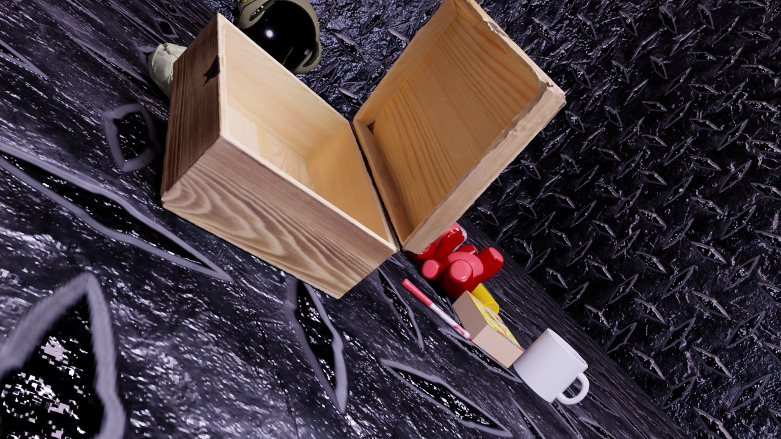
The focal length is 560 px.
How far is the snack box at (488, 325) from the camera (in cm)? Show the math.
Edge pixels: (456, 299), (517, 359)
Physical span ≈ 15.0 cm
Span in pixels = √((517 - 456)² + (359 - 299)²) = 86 px
Depth = focal length · physical span / span in pixels = 560 · 15.0 / 86 = 97.7 cm
